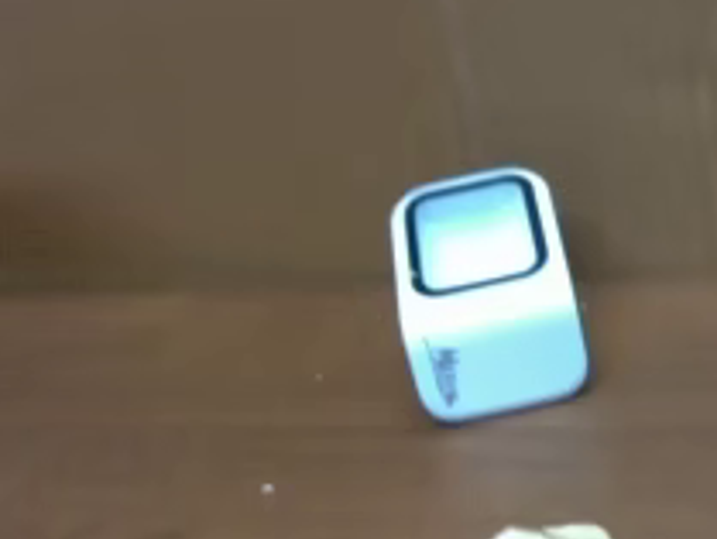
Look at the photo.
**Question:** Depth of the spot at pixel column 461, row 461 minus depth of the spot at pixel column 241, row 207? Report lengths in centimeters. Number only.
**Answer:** -24.8

